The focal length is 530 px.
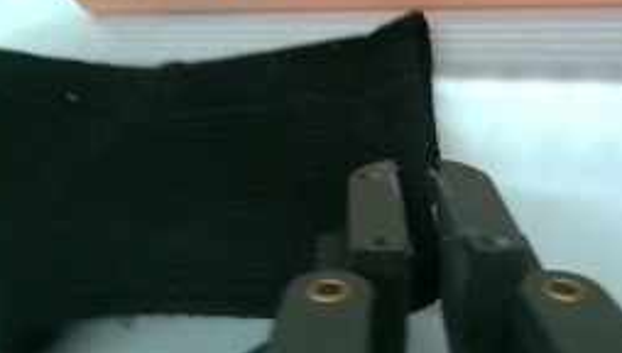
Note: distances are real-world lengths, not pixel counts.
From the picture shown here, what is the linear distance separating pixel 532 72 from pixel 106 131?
0.440 feet

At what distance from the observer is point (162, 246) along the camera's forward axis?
0.132 m

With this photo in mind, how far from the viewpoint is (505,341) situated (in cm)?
7.4

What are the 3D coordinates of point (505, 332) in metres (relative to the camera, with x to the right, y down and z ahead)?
(0.028, 0.022, 0.073)

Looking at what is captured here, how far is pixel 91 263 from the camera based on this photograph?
0.131 meters

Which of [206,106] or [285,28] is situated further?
[285,28]

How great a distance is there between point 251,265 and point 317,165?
0.034 m

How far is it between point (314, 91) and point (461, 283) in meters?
0.105

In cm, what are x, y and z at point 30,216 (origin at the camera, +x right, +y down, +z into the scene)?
(-7.9, 1.2, 16.2)

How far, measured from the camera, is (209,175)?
0.151m

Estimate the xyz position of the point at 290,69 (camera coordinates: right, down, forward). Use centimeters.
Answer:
(-0.6, -3.6, 18.3)

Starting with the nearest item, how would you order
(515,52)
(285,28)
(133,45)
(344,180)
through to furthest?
(344,180)
(515,52)
(285,28)
(133,45)

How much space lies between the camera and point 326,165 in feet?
0.457

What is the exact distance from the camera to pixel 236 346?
0.123m

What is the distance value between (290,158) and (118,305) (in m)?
0.055

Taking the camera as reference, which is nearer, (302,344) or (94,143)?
(302,344)

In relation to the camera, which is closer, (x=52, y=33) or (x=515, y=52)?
(x=515, y=52)

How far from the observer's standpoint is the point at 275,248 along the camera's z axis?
0.403ft

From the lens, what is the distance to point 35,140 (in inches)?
7.46

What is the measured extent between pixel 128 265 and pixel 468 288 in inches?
3.29

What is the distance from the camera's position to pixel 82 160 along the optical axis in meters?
0.173

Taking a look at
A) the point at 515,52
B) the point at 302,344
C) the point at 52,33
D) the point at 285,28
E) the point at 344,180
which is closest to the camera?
the point at 302,344

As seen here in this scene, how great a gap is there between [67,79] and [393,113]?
0.441 ft
